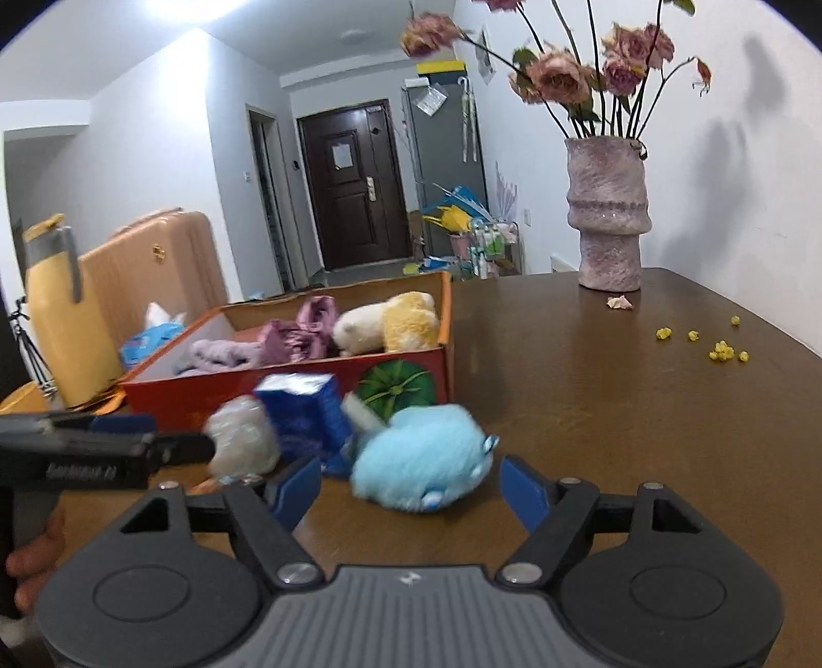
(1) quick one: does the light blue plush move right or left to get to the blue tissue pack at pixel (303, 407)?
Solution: left
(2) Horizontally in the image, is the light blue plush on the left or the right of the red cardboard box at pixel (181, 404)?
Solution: right
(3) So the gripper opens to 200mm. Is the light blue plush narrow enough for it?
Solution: yes
